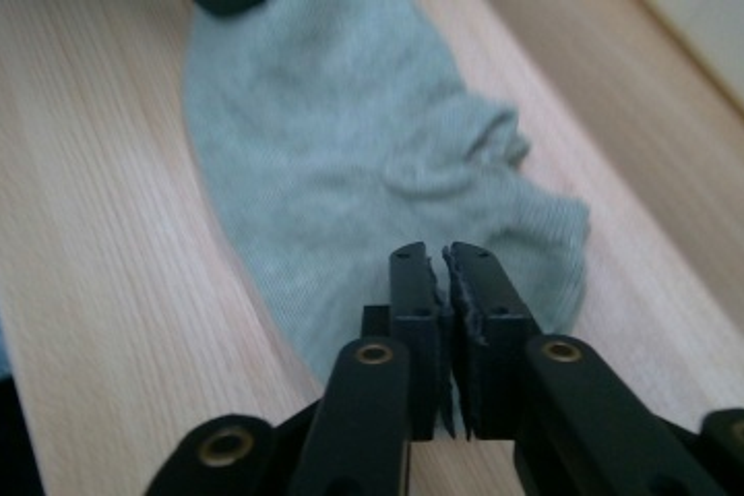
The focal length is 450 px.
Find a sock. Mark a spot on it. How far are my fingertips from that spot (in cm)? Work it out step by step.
Where the fingertips would meet: at (435, 273), depth ~ 11.2 cm
Sock: at (356, 156), depth ~ 11.9 cm
Forward = object depth - fingertip depth = 11.9 - 11.2 = 0.7 cm
Right of the fingertips ~ -2.0 cm
Down from the fingertips ~ -3.1 cm
Total distance = sqrt(forward**2 + right**2 + down**2) = sqrt(0.7**2 + (-2.0)**2 + (-3.1)**2) = 3.8 cm
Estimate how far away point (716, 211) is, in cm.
12.8
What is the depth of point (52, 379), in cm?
11.9
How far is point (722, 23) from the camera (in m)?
0.12
